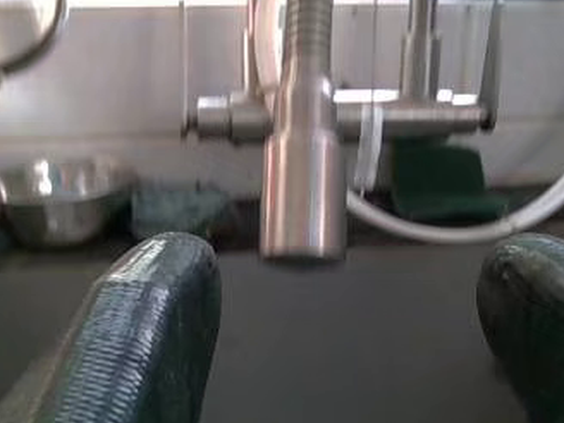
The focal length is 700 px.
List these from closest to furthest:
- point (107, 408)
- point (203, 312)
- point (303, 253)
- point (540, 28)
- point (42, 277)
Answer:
point (107, 408) < point (203, 312) < point (303, 253) < point (42, 277) < point (540, 28)

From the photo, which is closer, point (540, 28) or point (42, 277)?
point (42, 277)

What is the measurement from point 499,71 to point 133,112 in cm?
23.0

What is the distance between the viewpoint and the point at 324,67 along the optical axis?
196 millimetres

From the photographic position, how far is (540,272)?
82 mm

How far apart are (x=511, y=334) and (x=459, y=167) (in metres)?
0.374

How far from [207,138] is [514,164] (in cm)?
22.0

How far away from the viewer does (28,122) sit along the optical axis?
0.426 metres

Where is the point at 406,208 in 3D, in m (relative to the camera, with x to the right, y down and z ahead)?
(0.078, -0.002, 0.423)

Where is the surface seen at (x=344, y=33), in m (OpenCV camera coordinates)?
(0.040, -0.112, 0.430)

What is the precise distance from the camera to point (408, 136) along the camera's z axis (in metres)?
0.415

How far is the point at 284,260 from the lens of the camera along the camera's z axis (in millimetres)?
185

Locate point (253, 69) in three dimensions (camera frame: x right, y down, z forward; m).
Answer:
(-0.016, -0.081, 0.390)

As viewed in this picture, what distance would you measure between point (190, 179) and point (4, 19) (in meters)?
0.139

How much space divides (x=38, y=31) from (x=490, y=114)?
26.8 centimetres

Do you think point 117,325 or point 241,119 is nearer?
point 117,325

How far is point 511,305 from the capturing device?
3.59 inches

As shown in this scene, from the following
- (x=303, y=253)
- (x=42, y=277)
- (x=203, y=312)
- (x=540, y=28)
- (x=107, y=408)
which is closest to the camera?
(x=107, y=408)

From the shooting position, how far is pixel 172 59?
42.6cm

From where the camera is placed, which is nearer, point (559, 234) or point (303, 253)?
point (303, 253)

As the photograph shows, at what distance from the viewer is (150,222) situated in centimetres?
39.4

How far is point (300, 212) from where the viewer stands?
0.181 m

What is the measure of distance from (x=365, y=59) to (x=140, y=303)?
1.246ft
